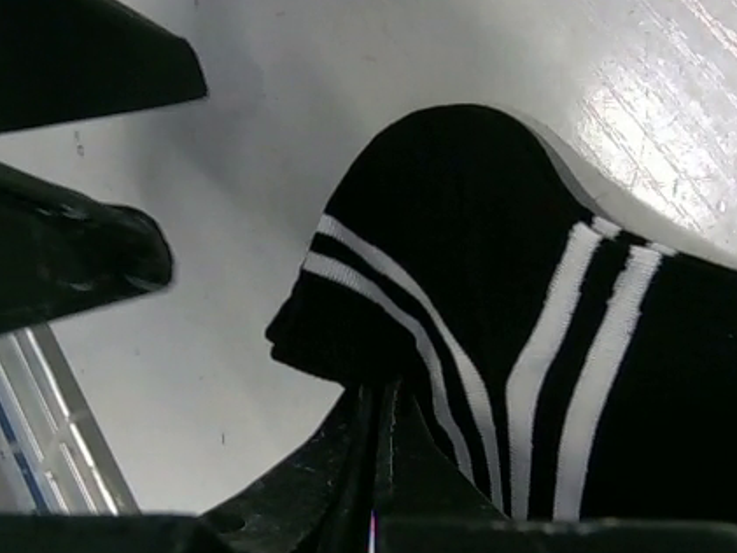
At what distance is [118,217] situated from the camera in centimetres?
11.2

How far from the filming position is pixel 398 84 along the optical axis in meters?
0.146

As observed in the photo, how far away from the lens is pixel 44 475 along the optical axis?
32.1 centimetres

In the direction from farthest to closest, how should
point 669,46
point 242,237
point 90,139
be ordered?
point 90,139 > point 242,237 > point 669,46

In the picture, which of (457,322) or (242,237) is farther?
(242,237)

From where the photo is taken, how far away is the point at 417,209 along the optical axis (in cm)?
13.6

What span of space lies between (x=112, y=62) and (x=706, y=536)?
0.526 feet

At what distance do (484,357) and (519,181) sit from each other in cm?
3.3

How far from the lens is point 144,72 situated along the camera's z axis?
6.42 inches

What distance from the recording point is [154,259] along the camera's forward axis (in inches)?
4.60

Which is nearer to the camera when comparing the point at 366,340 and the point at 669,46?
the point at 669,46

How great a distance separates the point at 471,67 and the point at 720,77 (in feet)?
0.152

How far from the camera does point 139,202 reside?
226mm

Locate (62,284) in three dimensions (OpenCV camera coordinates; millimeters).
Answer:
(-49, 1, 112)

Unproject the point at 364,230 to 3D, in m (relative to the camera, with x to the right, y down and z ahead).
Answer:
(-0.001, -0.009, 0.142)

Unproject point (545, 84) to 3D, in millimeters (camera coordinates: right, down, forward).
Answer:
(32, -34, 123)

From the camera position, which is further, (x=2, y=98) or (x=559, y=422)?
(x=2, y=98)

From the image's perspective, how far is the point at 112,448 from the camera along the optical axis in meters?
0.274

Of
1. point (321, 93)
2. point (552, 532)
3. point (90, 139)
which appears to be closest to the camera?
point (552, 532)

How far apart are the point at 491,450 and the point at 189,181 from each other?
4.78 inches

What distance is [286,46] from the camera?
0.167 meters

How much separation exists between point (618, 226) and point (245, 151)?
0.340 feet

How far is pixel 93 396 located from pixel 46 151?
0.096 metres
